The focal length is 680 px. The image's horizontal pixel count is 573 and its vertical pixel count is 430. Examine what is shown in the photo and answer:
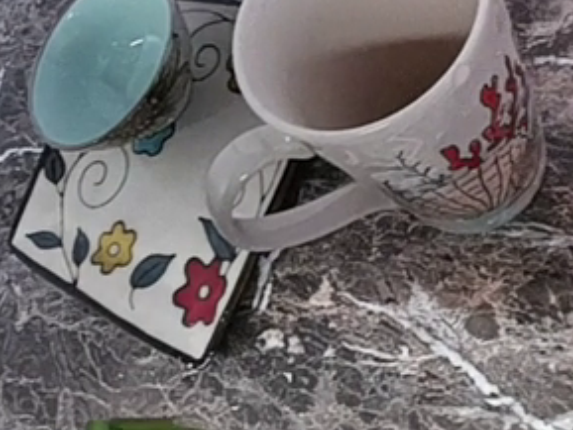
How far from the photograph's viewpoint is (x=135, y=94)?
16.48 inches

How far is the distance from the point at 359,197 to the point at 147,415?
0.188 m

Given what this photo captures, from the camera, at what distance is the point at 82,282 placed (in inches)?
16.25

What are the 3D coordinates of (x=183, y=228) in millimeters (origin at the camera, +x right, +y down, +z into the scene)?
(-60, 8, 393)

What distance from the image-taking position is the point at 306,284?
35.2 centimetres

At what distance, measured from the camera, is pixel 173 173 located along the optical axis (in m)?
0.412

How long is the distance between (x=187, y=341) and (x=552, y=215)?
196mm

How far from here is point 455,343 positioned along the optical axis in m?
0.302

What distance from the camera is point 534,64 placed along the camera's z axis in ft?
1.050

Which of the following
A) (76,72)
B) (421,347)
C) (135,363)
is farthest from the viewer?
(76,72)

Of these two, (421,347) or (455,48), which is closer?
(455,48)

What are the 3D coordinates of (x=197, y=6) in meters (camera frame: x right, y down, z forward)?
(-0.057, -0.137, 0.432)

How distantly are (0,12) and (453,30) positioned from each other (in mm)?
513

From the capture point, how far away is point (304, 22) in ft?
0.829

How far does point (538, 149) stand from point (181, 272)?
20.7 centimetres

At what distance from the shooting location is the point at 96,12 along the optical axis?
414 millimetres

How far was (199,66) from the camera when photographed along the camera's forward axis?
424 mm

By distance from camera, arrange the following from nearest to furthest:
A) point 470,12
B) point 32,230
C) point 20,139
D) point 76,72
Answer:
1. point 470,12
2. point 76,72
3. point 32,230
4. point 20,139

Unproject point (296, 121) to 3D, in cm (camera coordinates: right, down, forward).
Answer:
(0.4, -3.2, 23.1)

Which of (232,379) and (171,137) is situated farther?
(171,137)

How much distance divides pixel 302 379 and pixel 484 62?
7.70 inches

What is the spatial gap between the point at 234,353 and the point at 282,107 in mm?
172

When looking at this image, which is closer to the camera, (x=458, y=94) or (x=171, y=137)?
(x=458, y=94)
